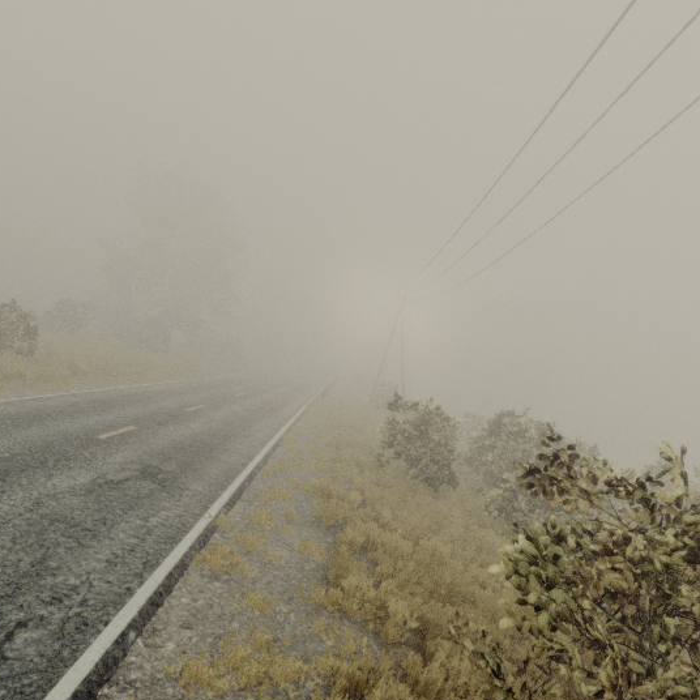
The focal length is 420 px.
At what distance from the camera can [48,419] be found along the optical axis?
440 inches

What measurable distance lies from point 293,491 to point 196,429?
4.77m

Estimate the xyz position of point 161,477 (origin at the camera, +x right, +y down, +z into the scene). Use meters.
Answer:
(-4.08, 2.79, 9.23)

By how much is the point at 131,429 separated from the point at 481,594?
10003 millimetres

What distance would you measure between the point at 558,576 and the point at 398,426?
10659 mm

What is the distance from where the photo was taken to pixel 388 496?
474 inches

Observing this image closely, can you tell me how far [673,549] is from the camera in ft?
11.8

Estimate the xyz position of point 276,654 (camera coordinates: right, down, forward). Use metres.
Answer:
(-0.87, 3.63, 4.96)

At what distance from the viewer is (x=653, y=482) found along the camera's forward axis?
4.14 m

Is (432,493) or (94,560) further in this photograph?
(432,493)

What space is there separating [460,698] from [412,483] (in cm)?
885

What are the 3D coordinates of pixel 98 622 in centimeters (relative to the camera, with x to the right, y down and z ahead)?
(-279, 304, 474)

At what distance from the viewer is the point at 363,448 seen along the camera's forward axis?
18.5 metres

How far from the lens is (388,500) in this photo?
11.3m

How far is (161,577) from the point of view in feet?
19.2

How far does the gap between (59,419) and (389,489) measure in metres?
9.54

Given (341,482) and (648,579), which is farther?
(341,482)

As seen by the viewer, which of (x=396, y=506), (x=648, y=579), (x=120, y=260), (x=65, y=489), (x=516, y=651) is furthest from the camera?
(x=120, y=260)

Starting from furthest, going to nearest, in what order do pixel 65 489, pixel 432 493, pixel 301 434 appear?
pixel 301 434 → pixel 432 493 → pixel 65 489

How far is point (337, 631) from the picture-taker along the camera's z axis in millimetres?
5768

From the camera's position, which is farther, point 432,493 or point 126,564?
point 432,493

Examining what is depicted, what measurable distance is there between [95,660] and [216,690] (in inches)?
48.7

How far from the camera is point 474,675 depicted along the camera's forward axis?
5.29m
